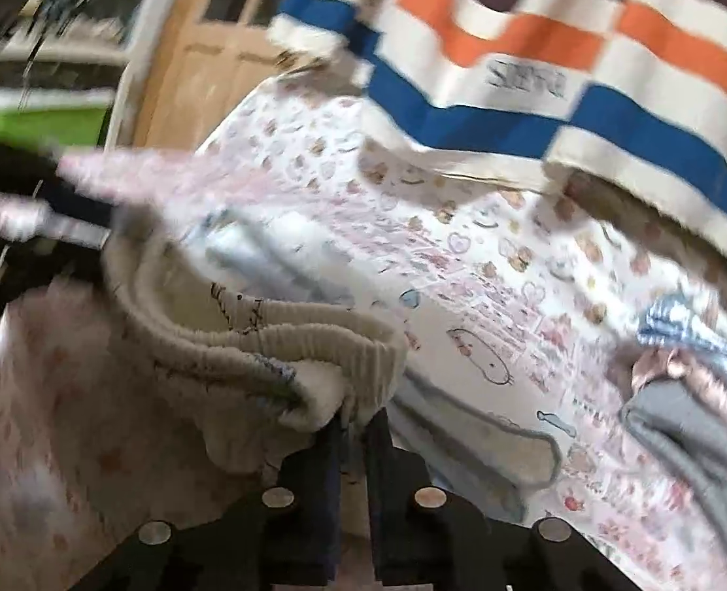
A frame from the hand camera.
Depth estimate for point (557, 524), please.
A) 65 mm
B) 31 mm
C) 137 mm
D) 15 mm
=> A
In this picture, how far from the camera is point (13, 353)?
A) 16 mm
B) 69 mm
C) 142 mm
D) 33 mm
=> C
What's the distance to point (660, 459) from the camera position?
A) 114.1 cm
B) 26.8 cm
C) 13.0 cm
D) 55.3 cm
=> B
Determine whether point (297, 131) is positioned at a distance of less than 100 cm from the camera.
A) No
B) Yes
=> B
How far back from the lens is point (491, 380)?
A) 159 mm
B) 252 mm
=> B
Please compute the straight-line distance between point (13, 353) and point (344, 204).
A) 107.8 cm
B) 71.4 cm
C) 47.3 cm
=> C
